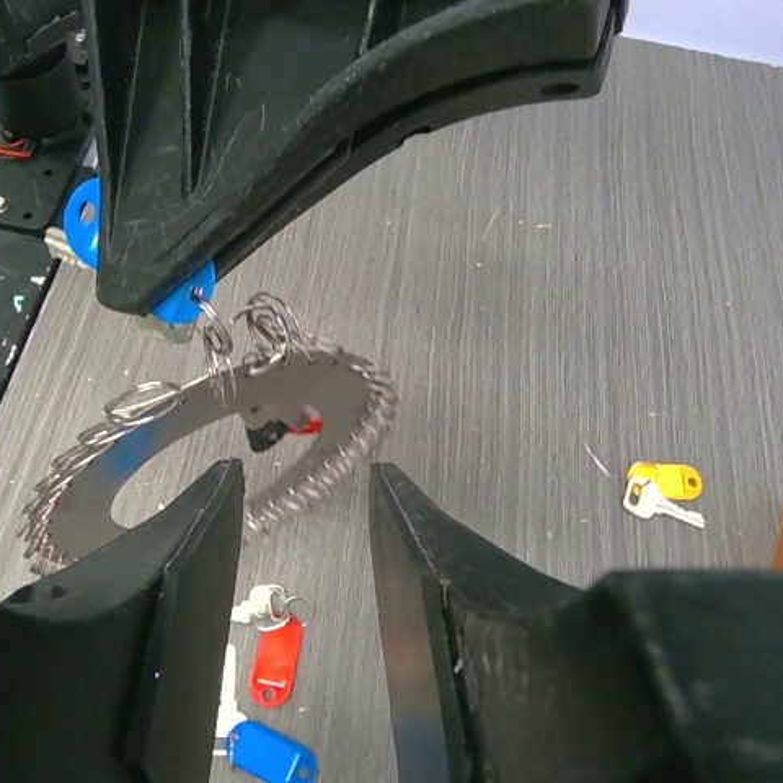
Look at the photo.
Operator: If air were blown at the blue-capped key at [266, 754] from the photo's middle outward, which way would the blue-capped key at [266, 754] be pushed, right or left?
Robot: Left
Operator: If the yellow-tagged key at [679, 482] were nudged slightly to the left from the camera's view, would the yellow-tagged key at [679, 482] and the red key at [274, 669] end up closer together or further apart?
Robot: Closer together
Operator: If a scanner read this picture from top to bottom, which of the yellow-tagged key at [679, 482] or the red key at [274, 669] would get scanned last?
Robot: The red key
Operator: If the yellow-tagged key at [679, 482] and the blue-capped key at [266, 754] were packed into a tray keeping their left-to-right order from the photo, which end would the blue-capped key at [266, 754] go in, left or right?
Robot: Left
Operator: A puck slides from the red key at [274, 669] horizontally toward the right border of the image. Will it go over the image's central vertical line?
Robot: Yes
